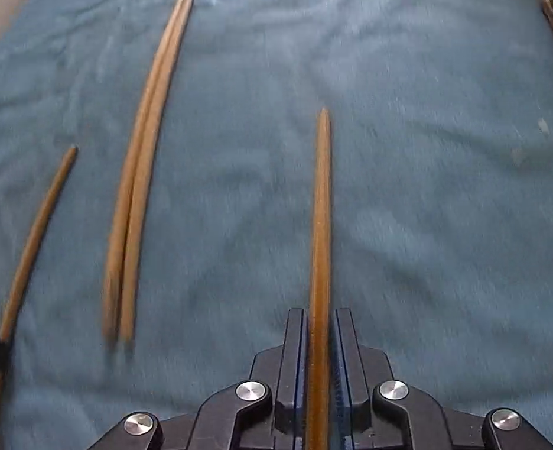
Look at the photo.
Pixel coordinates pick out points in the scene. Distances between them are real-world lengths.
The distance from the point at <31, 28> to the point at <454, 252> is 19.1in.
The distance from the point at <373, 174> to the point at <482, 399> is 4.0in.
The distance from the point at <146, 10> to the point at <195, 361> is 10.3in.
Out of the point at <31, 28> and the point at <482, 399>, the one further from the camera is the point at <31, 28>.
The distance between the lens and the point at <146, 10> is 9.6in.
From the lens, the point at <373, 174> is about 5.8in away.
The depth of the point at <63, 233> is 7.0in.
